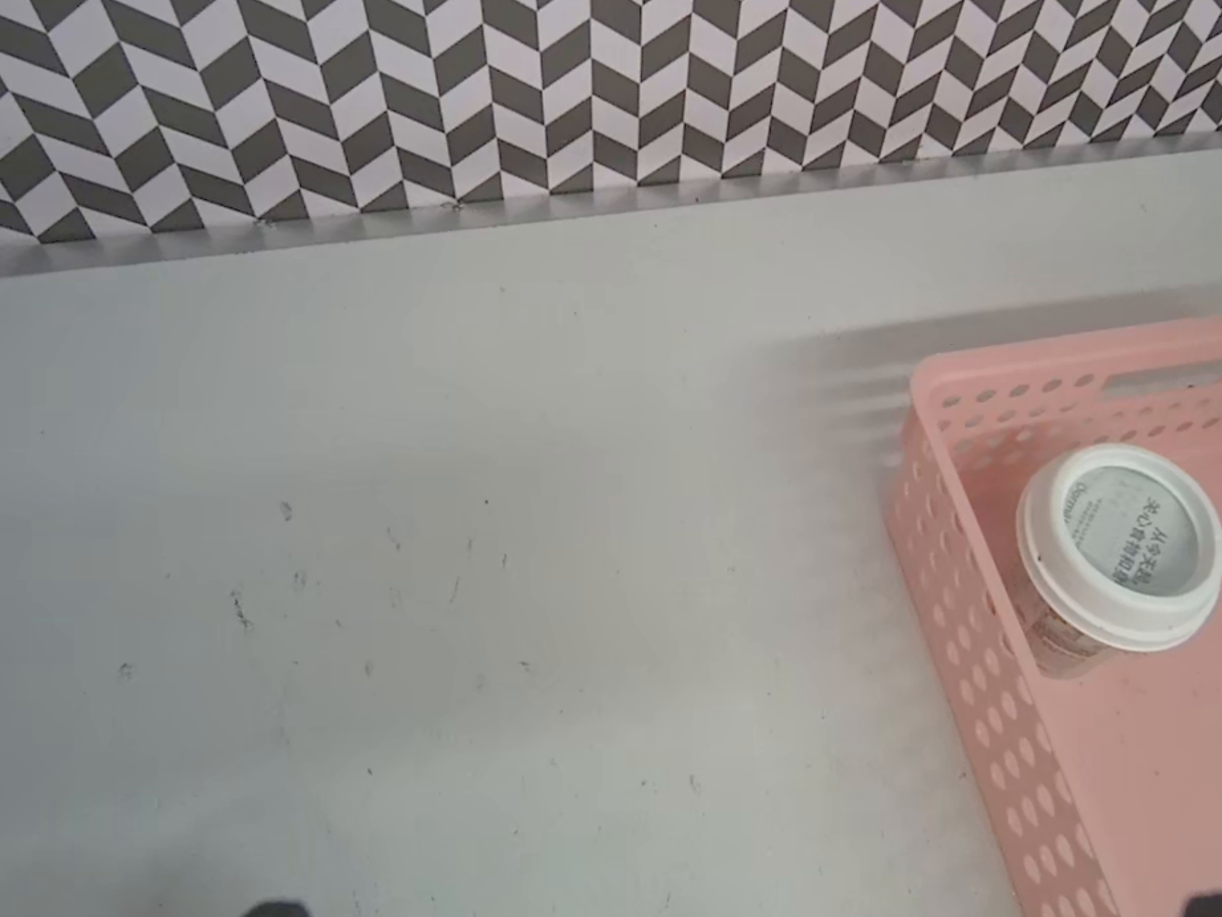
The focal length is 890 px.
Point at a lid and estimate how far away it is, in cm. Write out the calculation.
Position in the image: (1117, 519)
Opposite edges: (1121, 445), (1121, 649)
Span in the image = 649 - 445 = 204 px
Real span ~ 7.2 cm
Depth = focal length * real span / span in the image = 890 * 7.2 / 204 = 31.4 cm
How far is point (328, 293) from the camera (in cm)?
43.6
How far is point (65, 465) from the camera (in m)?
0.373
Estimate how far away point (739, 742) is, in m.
0.338
